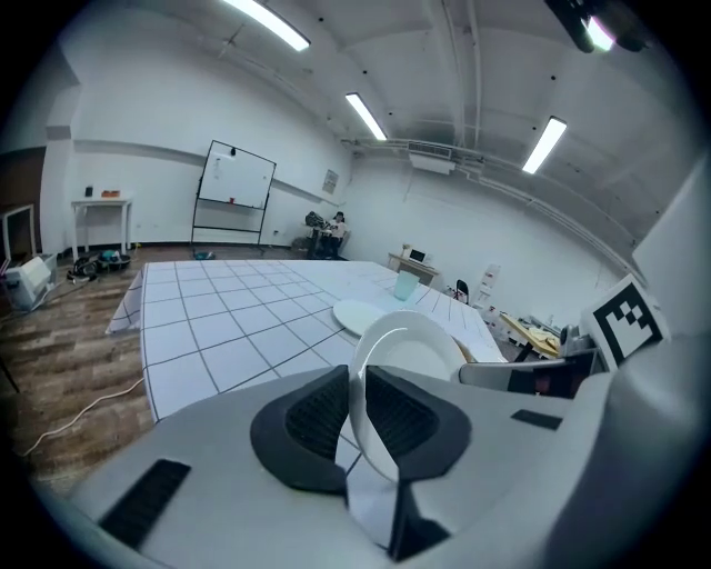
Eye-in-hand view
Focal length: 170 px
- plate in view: yes
